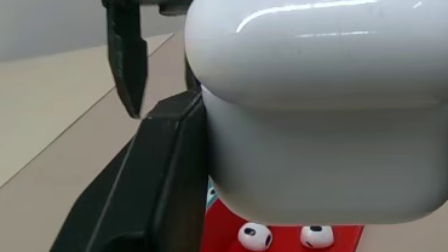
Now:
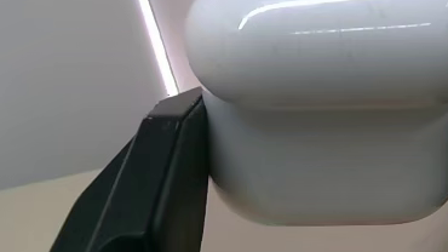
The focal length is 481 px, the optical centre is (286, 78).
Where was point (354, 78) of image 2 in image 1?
moved
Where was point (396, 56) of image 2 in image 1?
moved
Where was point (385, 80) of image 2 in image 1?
moved
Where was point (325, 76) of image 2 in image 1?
moved
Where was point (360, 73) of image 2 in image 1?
moved
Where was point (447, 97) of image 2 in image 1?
on the gripper
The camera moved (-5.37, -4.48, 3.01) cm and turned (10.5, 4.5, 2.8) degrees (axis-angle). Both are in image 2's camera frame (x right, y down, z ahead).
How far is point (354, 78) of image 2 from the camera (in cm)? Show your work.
Same point in image 1: it moved, so can't triangulate
Depth by eye ~ 7.4 cm
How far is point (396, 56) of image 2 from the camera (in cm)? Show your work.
Same point in image 1: it moved, so can't triangulate
Depth by eye ~ 7.2 cm
